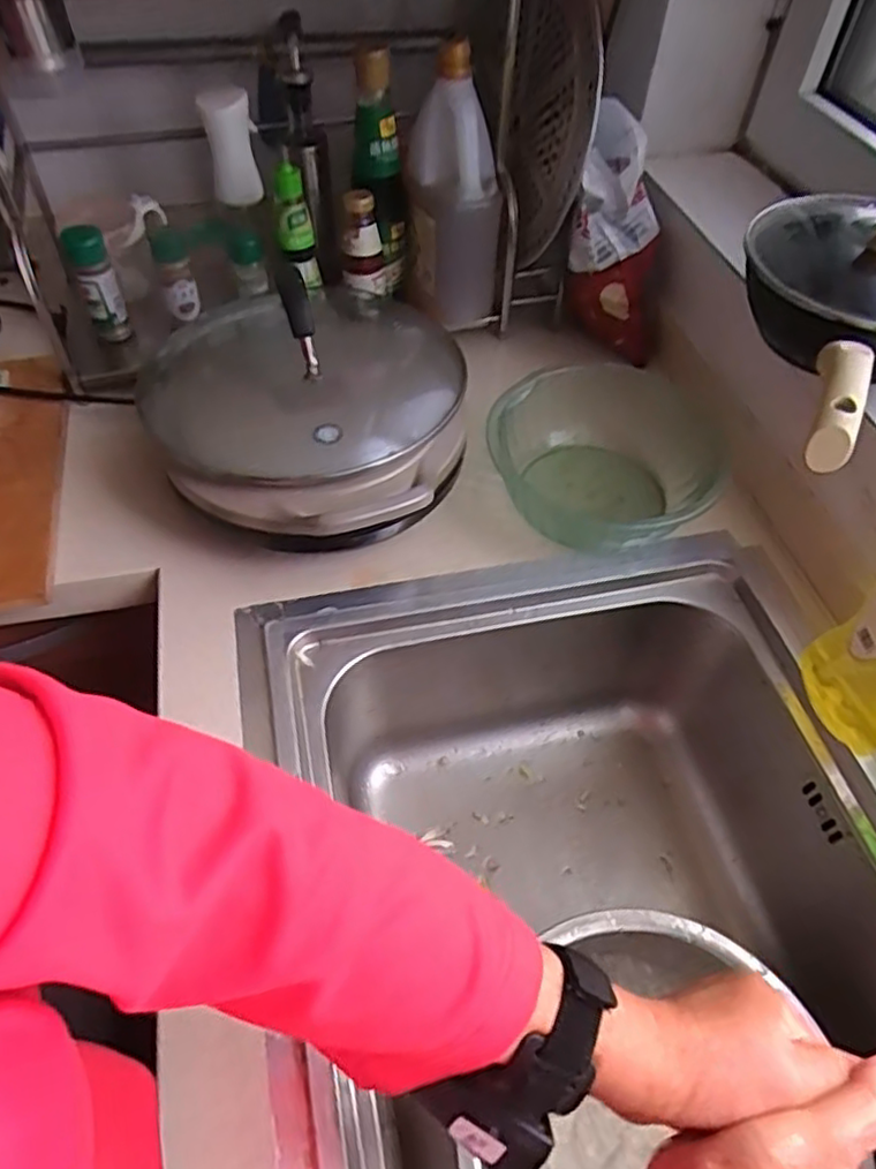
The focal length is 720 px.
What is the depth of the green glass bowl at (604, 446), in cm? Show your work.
Edges: (491, 456), (722, 458)
Actual size ~ 22.8 cm
Size in the image = sqrt((722 - 491)**2 + (458 - 456)**2) = 231 px
Distance = focal length * actual size / size in the image = 720 * 22.8 / 231 = 71.1 cm
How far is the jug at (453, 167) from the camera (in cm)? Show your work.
Edges: (446, 41), (461, 330)
Actual size ~ 31.4 cm
Size in the image = sqrt((461 - 446)**2 + (330 - 41)**2) = 289 px
Distance = focal length * actual size / size in the image = 720 * 31.4 / 289 = 78.2 cm
